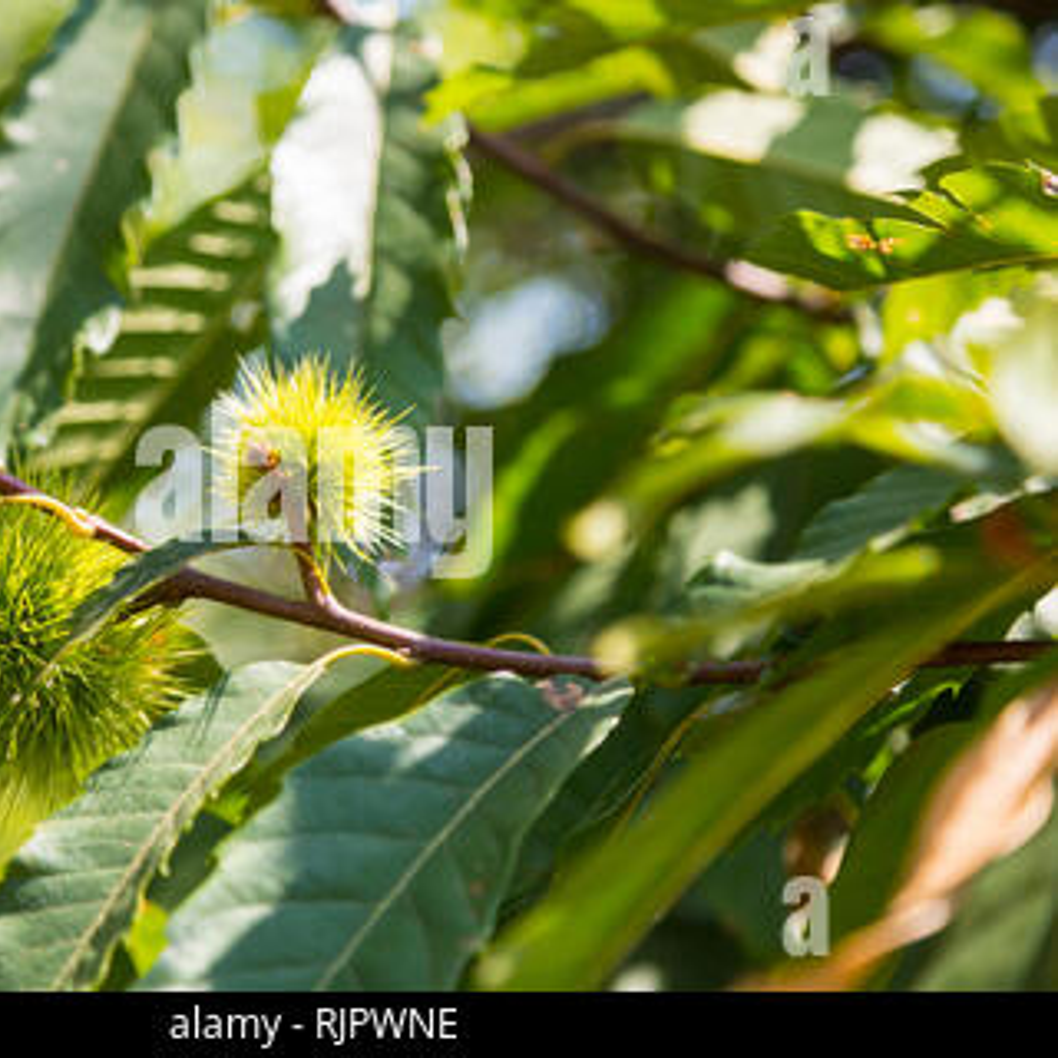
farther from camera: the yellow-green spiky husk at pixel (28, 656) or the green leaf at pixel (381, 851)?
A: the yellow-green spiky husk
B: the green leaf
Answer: A
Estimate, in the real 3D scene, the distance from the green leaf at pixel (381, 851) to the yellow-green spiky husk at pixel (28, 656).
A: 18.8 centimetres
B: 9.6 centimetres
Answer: B
